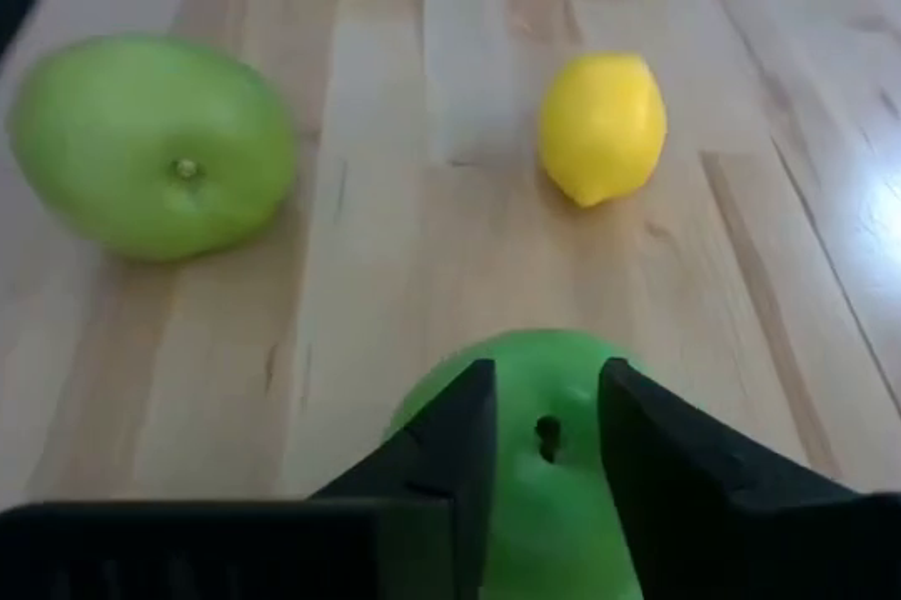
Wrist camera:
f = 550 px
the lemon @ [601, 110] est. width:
5.0 centimetres
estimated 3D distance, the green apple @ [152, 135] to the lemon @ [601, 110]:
14.9 centimetres
